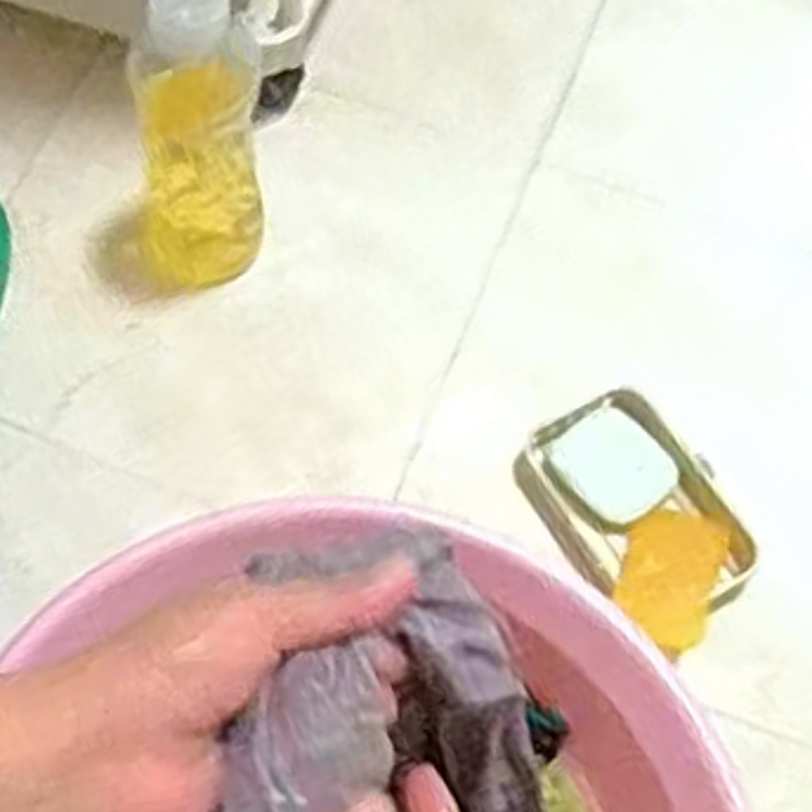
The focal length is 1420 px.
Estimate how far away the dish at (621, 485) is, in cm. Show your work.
Edges: (577, 406), (715, 611)
True size ≈ 13.9 cm
Size in the image = √((715 - 577)² + (611 - 406)²) = 247 px
Distance = focal length × true size / size in the image = 1420 × 13.9 / 247 = 79.9 cm
